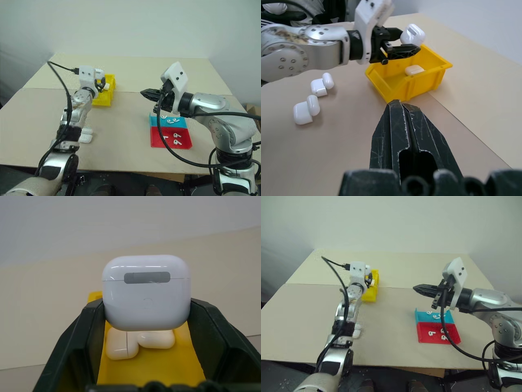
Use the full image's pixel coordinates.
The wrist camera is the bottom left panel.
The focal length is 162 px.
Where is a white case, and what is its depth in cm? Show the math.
Position in the image: (146, 291)
Endpoints: (102, 294), (190, 291)
Size in pixels = sqrt((190 - 102)^2 + (294 - 291)^2) = 88 px
True size: about 4.8 cm
Depth = focal length * true size / size in pixels = 162 * 4.8 / 88 = 8.8 cm
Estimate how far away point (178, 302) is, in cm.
8.5
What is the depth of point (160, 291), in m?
0.085
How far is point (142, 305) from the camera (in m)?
0.085
